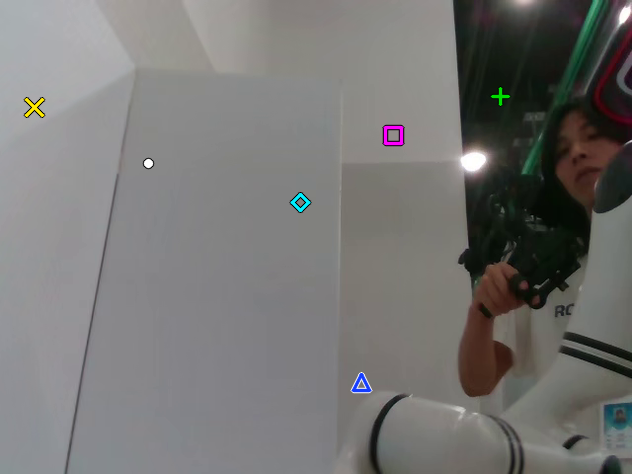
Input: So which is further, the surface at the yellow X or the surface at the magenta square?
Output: the surface at the magenta square
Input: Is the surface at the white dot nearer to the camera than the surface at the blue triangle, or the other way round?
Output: the surface at the white dot
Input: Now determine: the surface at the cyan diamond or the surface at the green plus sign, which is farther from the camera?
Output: the surface at the green plus sign
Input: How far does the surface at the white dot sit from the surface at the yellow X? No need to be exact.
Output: ~26 cm
